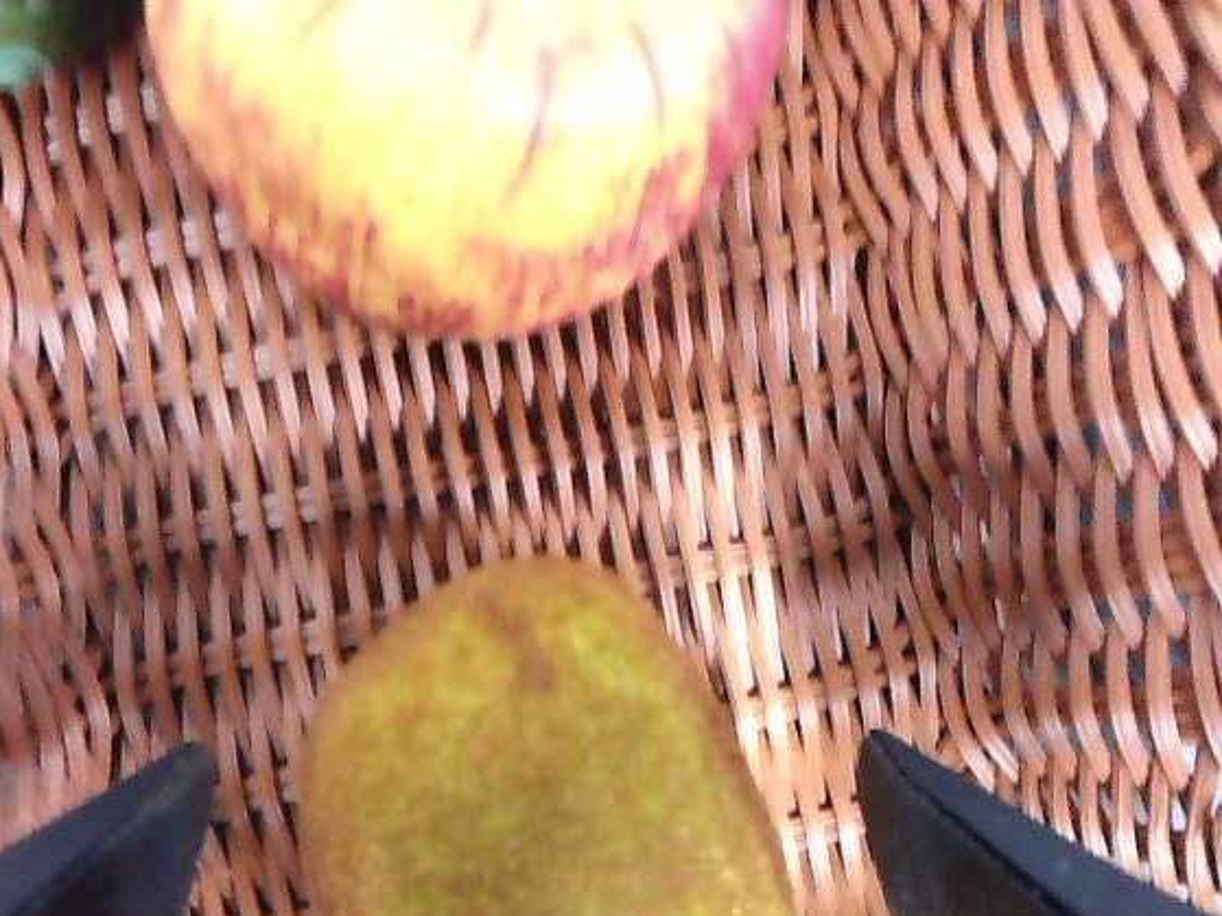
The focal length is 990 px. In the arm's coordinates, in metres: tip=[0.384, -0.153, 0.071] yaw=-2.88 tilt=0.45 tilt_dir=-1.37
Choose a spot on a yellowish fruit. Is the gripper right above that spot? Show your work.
Yellowish fruit: pixel (545, 812)
Where the gripper would land: (547, 764)
Offset right in the picture ≈ 0.000 m
Offset up in the picture ≈ -0.003 m
Picture right, in the arm's axes = (cos(yaw), sin(yaw)) = (cos(-2.88), sin(-2.88)) = (-0.966, -0.259)
Picture up, in the arm's axes = (-sin(yaw), cos(yaw)) = (0.259, -0.966)
Move = offset right × picture right + offset up × picture up = 0.000 × (-0.966, -0.259) + (-0.003) × (0.259, -0.966) = (-0.001, 0.003) m
Target = tip + move = (0.384, -0.153) + (-0.001, 0.003) = (0.383, -0.150) m
Length of the move = √((-0.001)² + 0.003²) = 0.003 m
Lined up (within 0.02 m)? 0.003 < 0.02, so yes
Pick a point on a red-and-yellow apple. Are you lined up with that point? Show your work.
Red-and-yellow apple: pixel (468, 132)
Where the gripper would land: (547, 764)
Offset right in the picture ≈ -0.008 m
Offset up in the picture ≈ 0.064 m
Picture right, in the arm's axes = (cos(yaw), sin(yaw)) = (cos(-2.88), sin(-2.88)) = (-0.966, -0.259)
Picture up, in the arm's axes = (-sin(yaw), cos(yaw)) = (0.259, -0.966)
Move = offset right × picture right + offset up × picture up = -0.008 × (-0.966, -0.259) + 0.064 × (0.259, -0.966) = (0.024, -0.060) m
Target = tip + move = (0.384, -0.153) + (0.024, -0.060) = (0.408, -0.213) m
Length of the move = √(0.024² + (-0.060)²) = 0.065 m
Lined up (within 0.02 m)? 0.065 ≥ 0.02, so no
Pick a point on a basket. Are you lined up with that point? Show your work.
Basket: pixel (960, 438)
Where the gripper would land: (547, 764)
Offset right in the picture ≈ 0.063 m
Offset up in the picture ≈ 0.044 m
Picture right, in the arm's axes = (cos(yaw), sin(yaw)) = (cos(-2.88), sin(-2.88)) = (-0.966, -0.259)
Picture up, in the arm's axes = (-sin(yaw), cos(yaw)) = (0.259, -0.966)
Move = offset right × picture right + offset up × picture up = 0.063 × (-0.966, -0.259) + 0.044 × (0.259, -0.966) = (-0.049, -0.059) m
Target = tip + move = (0.384, -0.153) + (-0.049, -0.059) = (0.335, -0.212) m
Length of the move = √((-0.049)² + (-0.059)²) = 0.077 m
Lined up (within 0.02 m)? 0.077 ≥ 0.02, so no
